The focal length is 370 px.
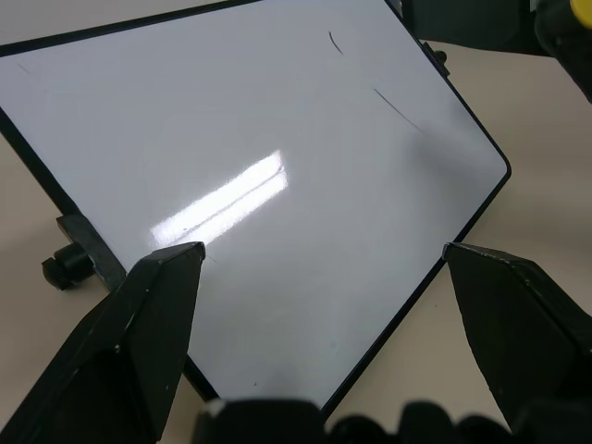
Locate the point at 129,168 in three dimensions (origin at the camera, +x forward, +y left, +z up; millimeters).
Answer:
(158, 72, 24)

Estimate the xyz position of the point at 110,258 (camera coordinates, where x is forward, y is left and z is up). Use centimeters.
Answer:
(14.0, 7.2, -1.4)

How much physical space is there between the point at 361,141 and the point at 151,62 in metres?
0.128

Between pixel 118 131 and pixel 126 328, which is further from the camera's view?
pixel 118 131

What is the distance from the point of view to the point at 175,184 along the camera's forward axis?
16.6cm

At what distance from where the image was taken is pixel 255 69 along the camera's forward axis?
0.694ft

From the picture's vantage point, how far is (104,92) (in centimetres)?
16.5

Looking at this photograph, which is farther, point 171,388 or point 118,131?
point 118,131

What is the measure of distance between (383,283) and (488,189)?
140 millimetres

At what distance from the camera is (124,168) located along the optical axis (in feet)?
0.514

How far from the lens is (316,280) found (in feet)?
0.611

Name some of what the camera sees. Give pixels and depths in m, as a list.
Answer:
- drawings (399, 107): 0.259 m

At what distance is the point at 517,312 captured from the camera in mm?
72

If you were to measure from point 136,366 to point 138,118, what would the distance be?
5.39 inches

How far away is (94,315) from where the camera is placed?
2.52 inches

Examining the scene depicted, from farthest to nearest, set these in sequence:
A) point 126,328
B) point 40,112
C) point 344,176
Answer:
point 344,176 → point 40,112 → point 126,328

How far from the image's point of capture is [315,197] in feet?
0.663

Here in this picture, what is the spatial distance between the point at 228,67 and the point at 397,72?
13.4 centimetres
